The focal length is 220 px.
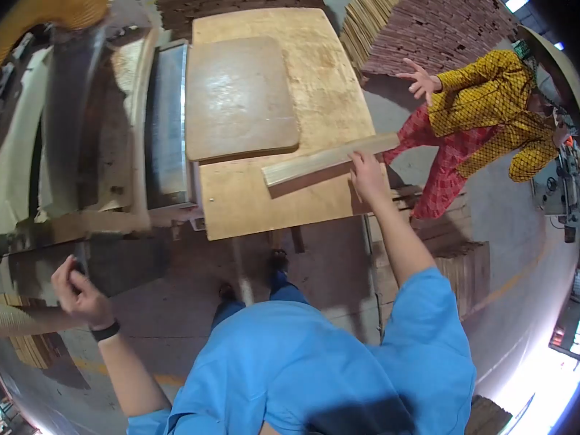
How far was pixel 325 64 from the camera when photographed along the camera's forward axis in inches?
27.81

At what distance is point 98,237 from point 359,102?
2.835ft

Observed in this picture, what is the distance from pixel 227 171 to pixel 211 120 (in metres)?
0.178

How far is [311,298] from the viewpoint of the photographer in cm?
146.1

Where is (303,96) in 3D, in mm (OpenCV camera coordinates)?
(54, -420, 696)

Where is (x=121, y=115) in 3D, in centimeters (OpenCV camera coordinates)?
(-45.9, -29.5, 43.9)

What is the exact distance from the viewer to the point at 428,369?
0.531ft

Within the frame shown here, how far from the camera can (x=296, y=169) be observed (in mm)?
614

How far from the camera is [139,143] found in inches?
19.24

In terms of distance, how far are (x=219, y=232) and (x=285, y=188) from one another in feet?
0.757

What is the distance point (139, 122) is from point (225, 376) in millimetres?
653

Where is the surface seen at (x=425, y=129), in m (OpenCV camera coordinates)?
(0.636, -0.413, 0.840)

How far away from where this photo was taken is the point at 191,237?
52.48 inches

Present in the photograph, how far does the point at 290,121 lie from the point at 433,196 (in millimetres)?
806

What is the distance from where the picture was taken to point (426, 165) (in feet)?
5.219

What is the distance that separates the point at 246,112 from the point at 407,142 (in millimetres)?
857

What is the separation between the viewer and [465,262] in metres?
1.291

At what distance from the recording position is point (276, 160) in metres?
0.672
